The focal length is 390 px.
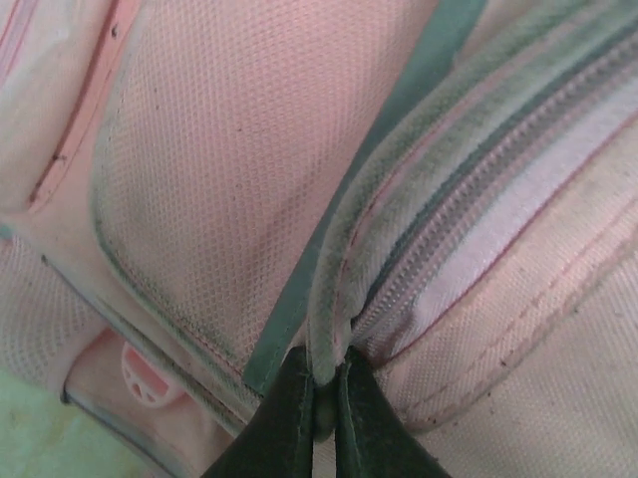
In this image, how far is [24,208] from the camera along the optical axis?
0.20m

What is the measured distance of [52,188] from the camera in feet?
0.65
